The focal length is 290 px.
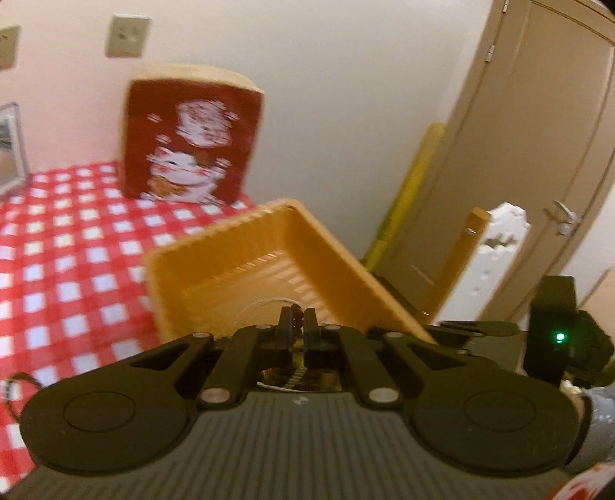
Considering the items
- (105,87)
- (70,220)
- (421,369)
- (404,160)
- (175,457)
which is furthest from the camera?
(404,160)

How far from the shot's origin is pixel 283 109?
2.509ft

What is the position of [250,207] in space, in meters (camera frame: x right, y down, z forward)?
(-0.095, -0.071, 0.551)

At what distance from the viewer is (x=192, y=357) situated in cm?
7.5

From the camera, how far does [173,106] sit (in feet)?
1.275

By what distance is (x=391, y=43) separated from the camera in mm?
808

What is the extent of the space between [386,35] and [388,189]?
821 millimetres

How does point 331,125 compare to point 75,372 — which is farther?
point 331,125

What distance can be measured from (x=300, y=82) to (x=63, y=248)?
0.719 metres

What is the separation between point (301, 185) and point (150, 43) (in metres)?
0.706

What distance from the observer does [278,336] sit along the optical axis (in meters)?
0.103

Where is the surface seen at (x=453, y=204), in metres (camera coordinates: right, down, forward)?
(0.817, -0.207, 1.355)

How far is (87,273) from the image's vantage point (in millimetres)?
303

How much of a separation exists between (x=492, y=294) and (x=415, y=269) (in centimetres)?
89.4

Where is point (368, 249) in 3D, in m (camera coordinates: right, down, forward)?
(0.435, 0.040, 1.776)

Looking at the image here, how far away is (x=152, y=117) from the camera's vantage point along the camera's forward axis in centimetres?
38.7

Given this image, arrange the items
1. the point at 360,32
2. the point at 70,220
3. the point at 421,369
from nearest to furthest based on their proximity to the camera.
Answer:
the point at 421,369 < the point at 70,220 < the point at 360,32

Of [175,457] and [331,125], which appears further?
[331,125]

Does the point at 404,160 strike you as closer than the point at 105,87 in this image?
No

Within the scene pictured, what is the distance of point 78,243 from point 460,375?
0.464m

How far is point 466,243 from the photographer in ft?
1.592

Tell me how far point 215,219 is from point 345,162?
74.5 cm

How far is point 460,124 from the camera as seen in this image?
1.225m
